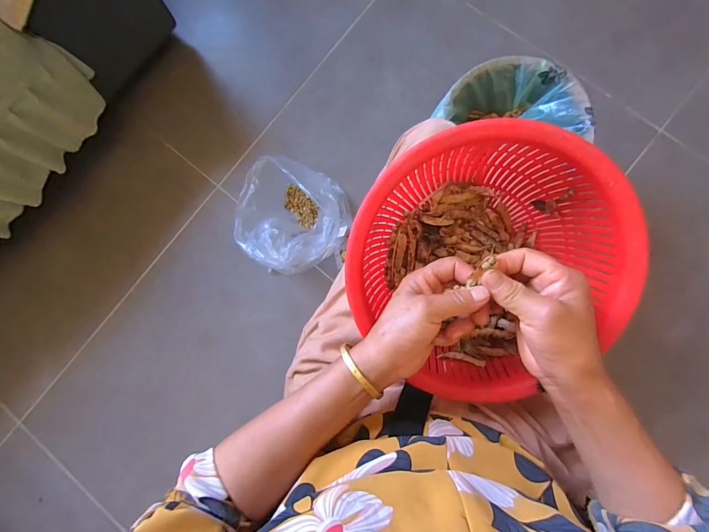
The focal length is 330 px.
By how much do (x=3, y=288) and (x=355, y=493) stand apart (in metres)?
1.008

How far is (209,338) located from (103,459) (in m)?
0.362

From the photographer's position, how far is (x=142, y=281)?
2.696ft

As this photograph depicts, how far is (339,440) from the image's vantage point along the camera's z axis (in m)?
0.320

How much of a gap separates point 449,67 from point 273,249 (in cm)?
65.0

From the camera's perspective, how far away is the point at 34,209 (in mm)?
779

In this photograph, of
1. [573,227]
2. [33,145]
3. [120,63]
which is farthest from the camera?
[120,63]

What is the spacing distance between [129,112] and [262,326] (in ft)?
2.085

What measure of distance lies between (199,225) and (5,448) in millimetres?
694

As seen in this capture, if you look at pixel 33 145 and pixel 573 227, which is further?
pixel 33 145

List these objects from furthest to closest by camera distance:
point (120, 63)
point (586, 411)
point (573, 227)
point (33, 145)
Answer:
1. point (120, 63)
2. point (33, 145)
3. point (573, 227)
4. point (586, 411)

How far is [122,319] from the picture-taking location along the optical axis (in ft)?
2.701

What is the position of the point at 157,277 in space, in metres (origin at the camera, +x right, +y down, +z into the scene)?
(-0.496, 0.030, 0.825)

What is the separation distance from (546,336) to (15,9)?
944mm

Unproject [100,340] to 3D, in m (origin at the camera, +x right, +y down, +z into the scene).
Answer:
(-0.637, 0.186, 0.820)

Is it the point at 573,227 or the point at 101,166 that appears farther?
the point at 101,166

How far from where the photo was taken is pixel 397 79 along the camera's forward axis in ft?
2.690

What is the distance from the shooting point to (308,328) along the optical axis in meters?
0.421

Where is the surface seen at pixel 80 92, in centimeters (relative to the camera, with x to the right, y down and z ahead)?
(-61.0, -38.6, 72.9)

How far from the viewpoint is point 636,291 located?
0.286 meters

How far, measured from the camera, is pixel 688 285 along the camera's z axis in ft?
2.389

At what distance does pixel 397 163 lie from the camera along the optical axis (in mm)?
281

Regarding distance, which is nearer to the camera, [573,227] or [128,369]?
[573,227]
